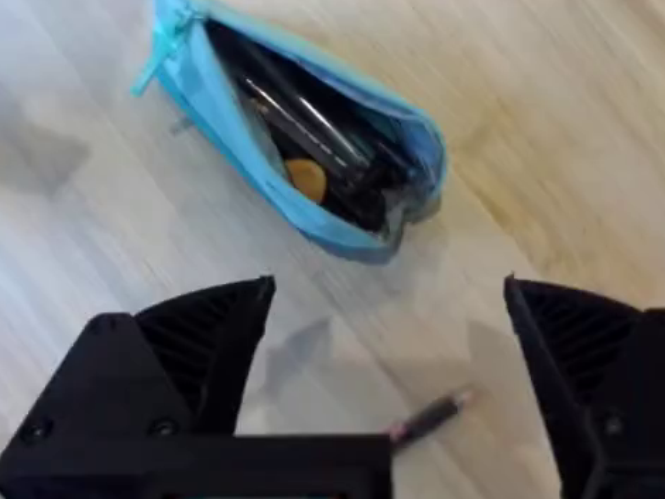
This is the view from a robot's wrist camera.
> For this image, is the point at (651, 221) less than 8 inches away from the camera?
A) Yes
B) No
B)
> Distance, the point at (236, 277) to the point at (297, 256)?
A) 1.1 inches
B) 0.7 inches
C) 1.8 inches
C)
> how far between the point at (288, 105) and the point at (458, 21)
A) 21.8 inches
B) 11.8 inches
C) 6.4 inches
C)
